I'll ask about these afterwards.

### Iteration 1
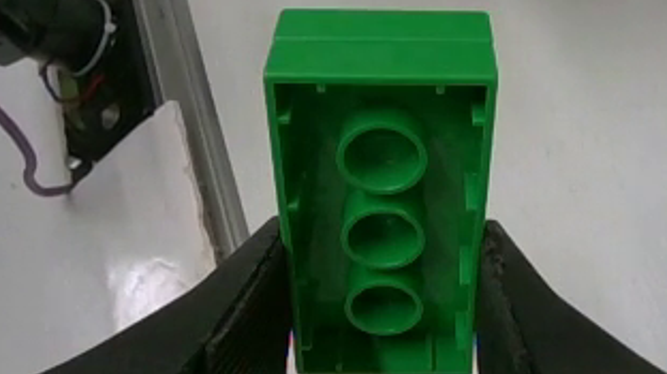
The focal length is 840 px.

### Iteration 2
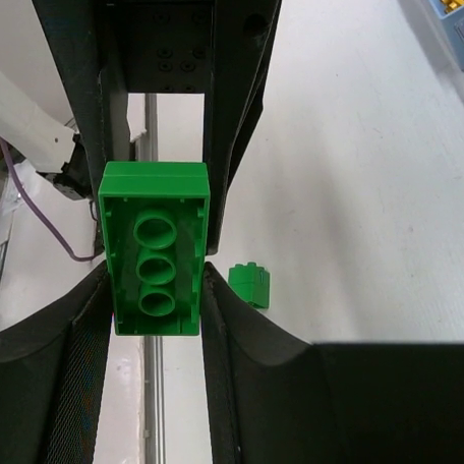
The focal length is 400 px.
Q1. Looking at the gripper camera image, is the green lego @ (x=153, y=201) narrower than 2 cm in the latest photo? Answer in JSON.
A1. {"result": false}

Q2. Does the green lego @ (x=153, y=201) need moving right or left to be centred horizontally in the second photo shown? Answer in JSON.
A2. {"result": "right"}

